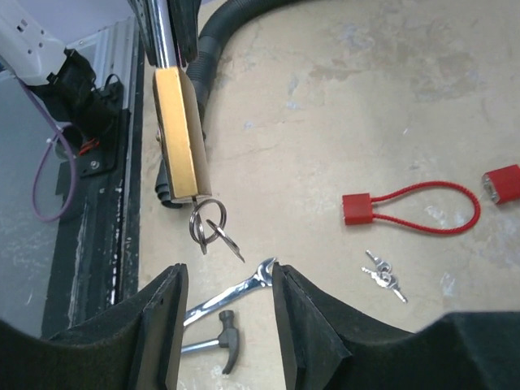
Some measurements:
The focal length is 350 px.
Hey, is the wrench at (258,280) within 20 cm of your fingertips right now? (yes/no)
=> no
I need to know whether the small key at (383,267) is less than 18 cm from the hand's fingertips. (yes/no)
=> no
